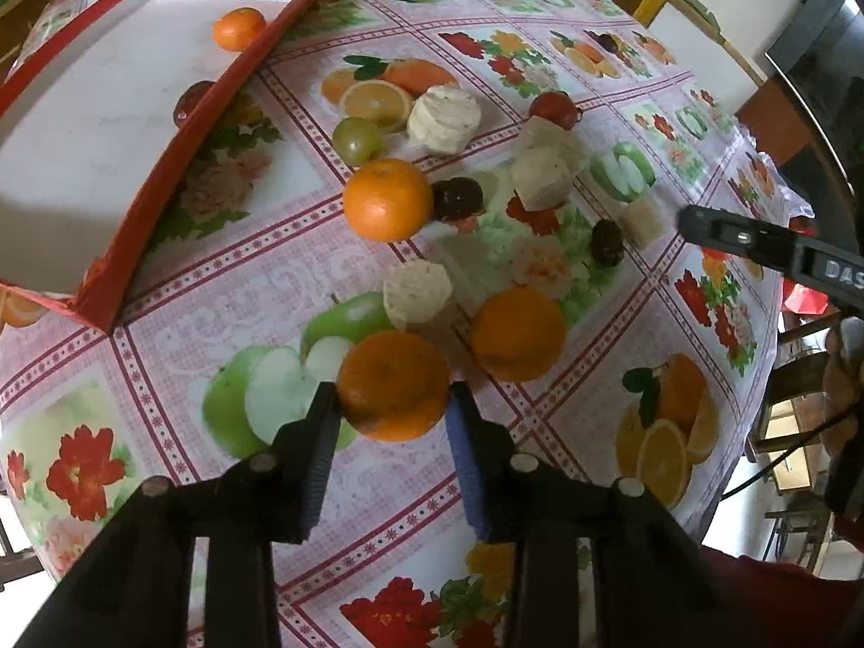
For grasp planning: is the width of the orange at (391, 377) more than 2 cm? (yes/no)
Answer: Yes.
Answer up or down. In the frame, which way is the orange at (391, 377) from the red-rimmed white tray at (89, 154)?
Answer: Down.
How does the orange at (391, 377) compare with the green grape in distance from the camera? Answer closer or farther.
Answer: Closer.
The green grape is the target. Which way does the red-rimmed white tray at (89, 154) have to move in the image to reach it, right or left?
Answer: Right.
Toward the orange at (391, 377): must the red-rimmed white tray at (89, 154) shift left or right in the frame?
Answer: Right.
Which way, up or down in the image, would the orange at (391, 377) have to slide to end up at the green grape?
Answer: Up.
